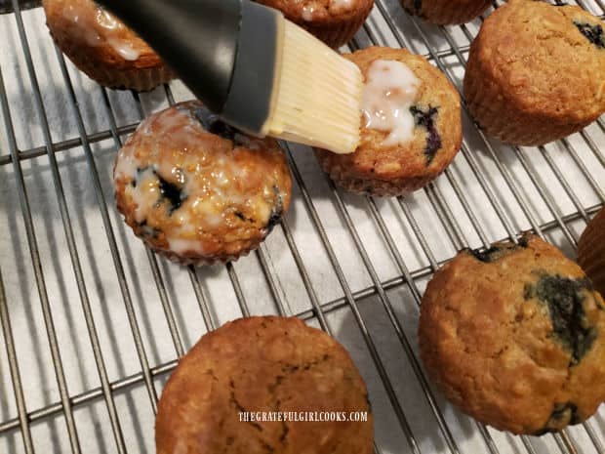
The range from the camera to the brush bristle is 10 inches.
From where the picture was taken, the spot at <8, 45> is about 14 inches away.
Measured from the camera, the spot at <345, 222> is 13 inches away.
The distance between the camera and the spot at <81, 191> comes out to 13 inches.
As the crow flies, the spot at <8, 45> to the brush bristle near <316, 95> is 7 inches.
